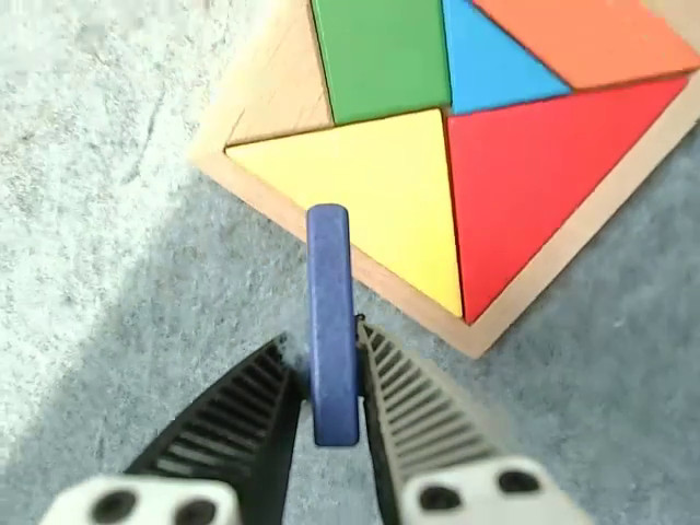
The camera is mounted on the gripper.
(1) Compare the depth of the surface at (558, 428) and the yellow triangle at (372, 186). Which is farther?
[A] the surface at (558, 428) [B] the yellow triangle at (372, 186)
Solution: A
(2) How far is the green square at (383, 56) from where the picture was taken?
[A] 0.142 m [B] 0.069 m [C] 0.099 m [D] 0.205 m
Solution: A
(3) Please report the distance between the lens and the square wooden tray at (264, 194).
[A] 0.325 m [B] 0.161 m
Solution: B
